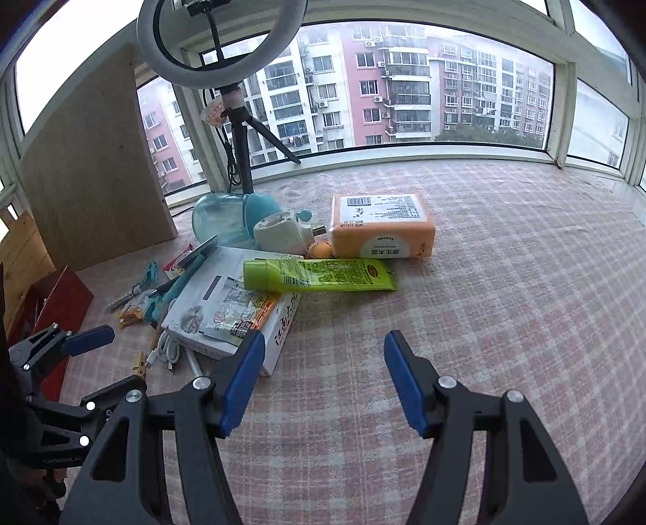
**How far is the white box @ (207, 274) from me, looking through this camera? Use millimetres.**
The camera is 247 millimetres from the white box @ (207, 274).

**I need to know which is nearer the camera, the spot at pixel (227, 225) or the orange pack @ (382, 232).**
That would be the orange pack @ (382, 232).

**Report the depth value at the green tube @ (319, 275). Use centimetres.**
23.3 centimetres or so.

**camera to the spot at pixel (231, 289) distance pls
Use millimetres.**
Approximately 225 millimetres.

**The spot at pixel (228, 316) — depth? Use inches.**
Somewhere near 8.0 inches.

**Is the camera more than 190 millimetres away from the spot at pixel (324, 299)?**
yes

